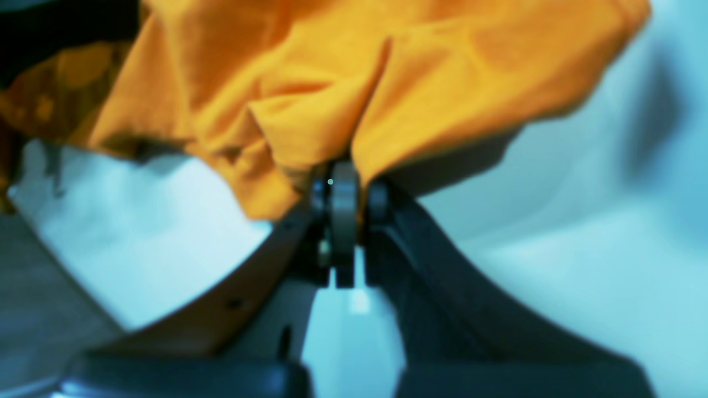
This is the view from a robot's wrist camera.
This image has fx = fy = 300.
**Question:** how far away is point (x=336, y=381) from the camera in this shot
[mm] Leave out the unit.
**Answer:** 144

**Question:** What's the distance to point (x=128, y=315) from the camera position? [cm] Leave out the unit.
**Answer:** 20.4

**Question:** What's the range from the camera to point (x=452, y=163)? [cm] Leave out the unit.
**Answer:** 11.9

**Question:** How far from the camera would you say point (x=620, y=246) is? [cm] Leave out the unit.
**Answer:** 10.0

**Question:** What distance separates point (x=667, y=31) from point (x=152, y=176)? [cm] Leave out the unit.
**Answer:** 24.4

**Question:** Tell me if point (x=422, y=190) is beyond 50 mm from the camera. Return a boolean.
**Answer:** True

